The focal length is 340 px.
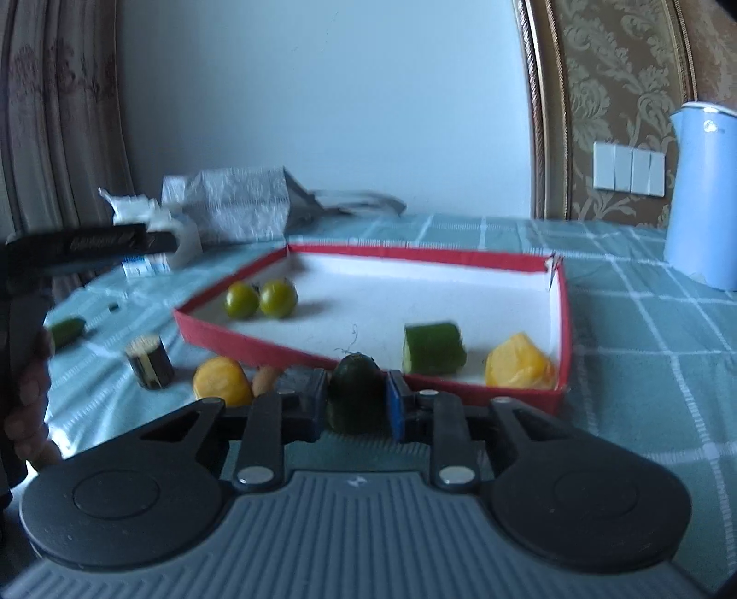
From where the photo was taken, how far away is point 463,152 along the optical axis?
0.662 meters

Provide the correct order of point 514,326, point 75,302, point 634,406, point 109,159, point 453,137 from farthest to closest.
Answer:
point 109,159
point 453,137
point 75,302
point 514,326
point 634,406

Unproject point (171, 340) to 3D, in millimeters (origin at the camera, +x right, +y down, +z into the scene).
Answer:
(-180, 46, 299)

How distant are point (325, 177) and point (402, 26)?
41.3 cm

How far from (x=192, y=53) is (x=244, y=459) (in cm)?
111.2

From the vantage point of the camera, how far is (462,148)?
0.658m

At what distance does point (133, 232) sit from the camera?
0.164 metres

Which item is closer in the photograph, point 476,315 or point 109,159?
point 476,315

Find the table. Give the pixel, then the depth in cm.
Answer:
(645, 369), 18.1 cm

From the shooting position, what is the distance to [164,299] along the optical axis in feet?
1.289

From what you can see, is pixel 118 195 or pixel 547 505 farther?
pixel 118 195

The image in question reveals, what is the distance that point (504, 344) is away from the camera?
0.667 feet

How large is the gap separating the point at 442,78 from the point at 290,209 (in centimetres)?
43.2

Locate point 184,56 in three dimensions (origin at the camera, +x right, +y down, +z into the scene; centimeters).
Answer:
(-51.7, -71.6, 75.6)

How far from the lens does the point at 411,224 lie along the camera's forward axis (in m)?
0.552

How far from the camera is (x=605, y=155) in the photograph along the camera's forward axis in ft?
1.579

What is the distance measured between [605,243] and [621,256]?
52mm

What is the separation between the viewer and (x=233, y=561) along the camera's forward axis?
0.115 feet
